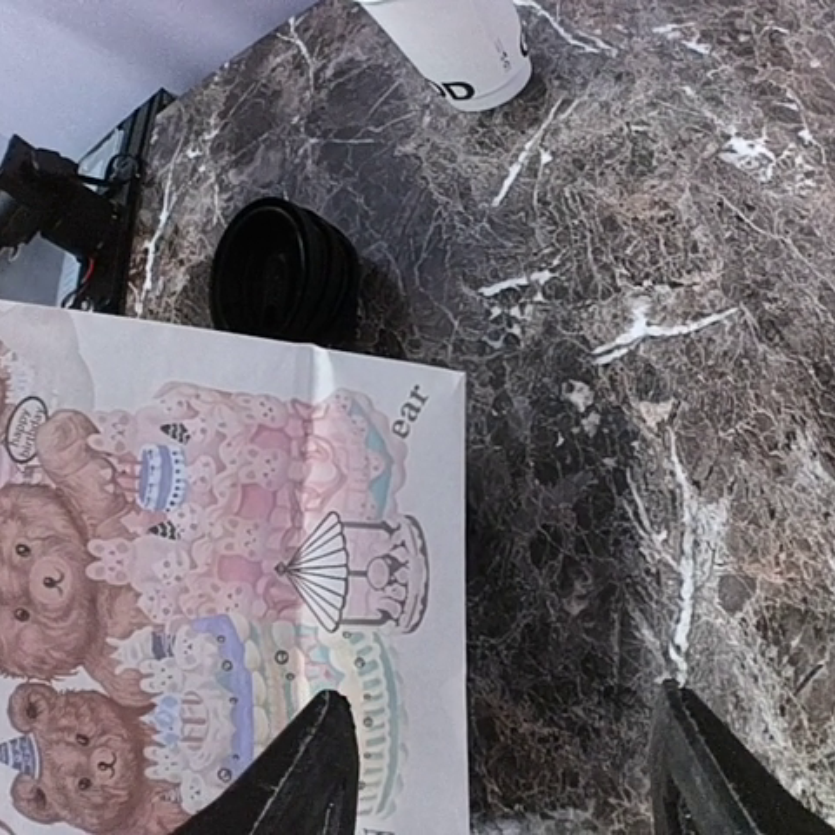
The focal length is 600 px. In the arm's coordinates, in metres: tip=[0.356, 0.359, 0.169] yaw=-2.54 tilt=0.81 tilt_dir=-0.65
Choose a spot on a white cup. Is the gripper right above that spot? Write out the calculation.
White cup: at (458, 42)
Where the gripper would land: (623, 649)
Error right in the picture ≈ -0.055 m
Error up in the picture ≈ 0.306 m
Picture right, in the arm's axes = (cos(yaw), sin(yaw)) = (cos(-2.54), sin(-2.54)) = (-0.824, -0.566)
Picture up, in the arm's axes = (-sin(yaw), cos(yaw)) = (0.566, -0.824)
Move = error right × picture right + error up × picture up = -0.055 × (-0.824, -0.566) + 0.306 × (0.566, -0.824) = (0.219, -0.221) m
New position = tip + move = (0.356, 0.359) + (0.219, -0.221) = (0.575, 0.138) m
Distance to move = √(0.219² + (-0.221)²) = 0.311 m
Lined up (within 0.02 m)? 0.311 ≥ 0.02, so no
